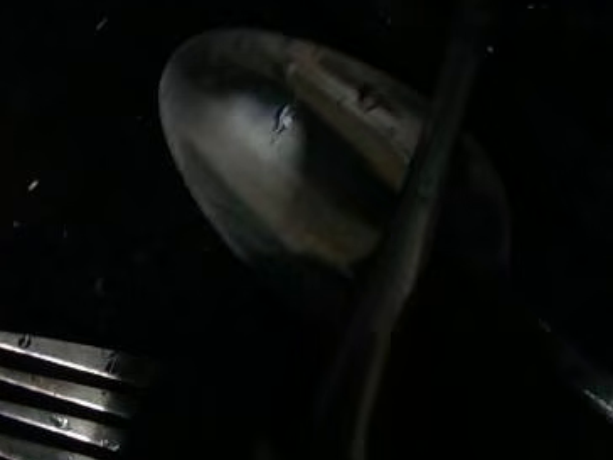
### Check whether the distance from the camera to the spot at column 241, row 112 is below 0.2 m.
yes

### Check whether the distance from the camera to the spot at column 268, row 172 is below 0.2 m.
yes

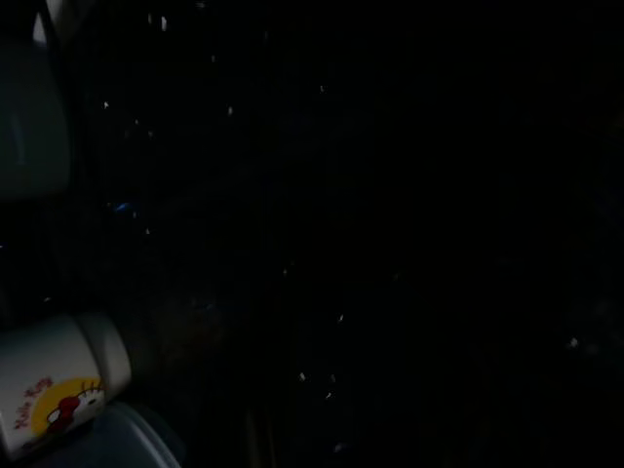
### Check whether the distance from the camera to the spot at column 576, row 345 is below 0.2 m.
yes

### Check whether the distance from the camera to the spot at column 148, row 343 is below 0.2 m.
no

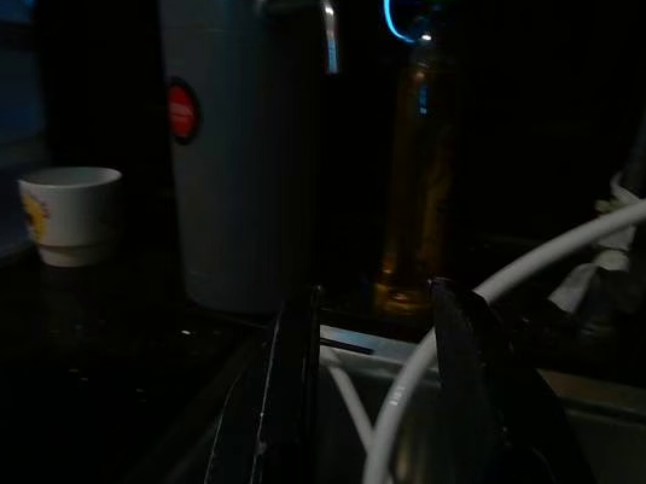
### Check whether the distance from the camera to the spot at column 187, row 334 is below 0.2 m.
no

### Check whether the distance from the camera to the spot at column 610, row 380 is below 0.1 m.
no

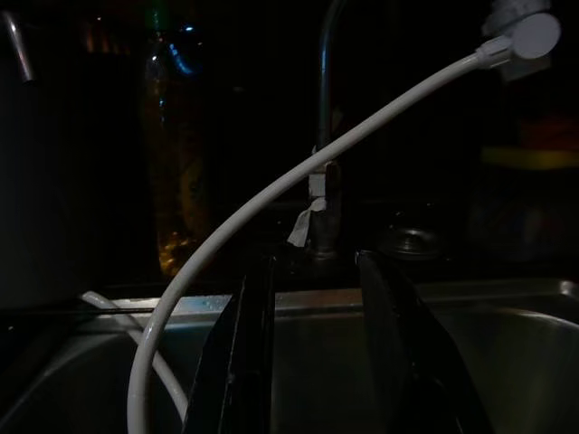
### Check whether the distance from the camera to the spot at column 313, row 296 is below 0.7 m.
yes

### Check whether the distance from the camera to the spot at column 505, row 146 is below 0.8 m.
yes

